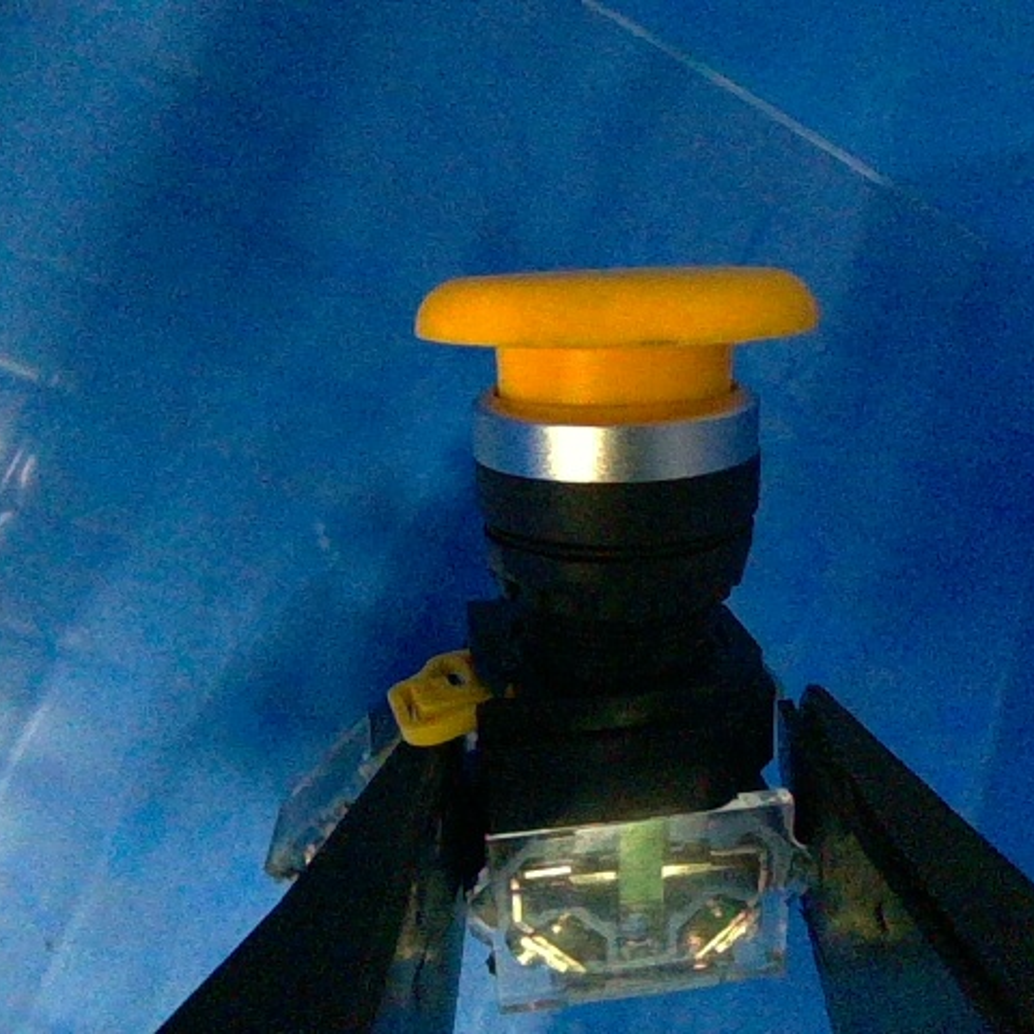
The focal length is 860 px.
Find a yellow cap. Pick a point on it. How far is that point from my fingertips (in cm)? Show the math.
Where the fingertips would meet: pixel (625, 720), depth: about 10.0 cm
Yellow cap: pixel (640, 339), depth: about 7.2 cm
Ahead = object depth - fingertip depth = 7.2 - 10.0 = -2.8 cm
Right of the fingertips: about -0.1 cm
Down from the fingertips: about -3.8 cm
Total distance = sqrt(ahead^2 + right^2 + down^2) = sqrt((-2.8)^2 + (-0.1)^2 + (-3.8)^2) = 4.7 cm
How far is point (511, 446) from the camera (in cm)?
7.9
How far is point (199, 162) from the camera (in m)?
0.181
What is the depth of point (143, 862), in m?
0.171
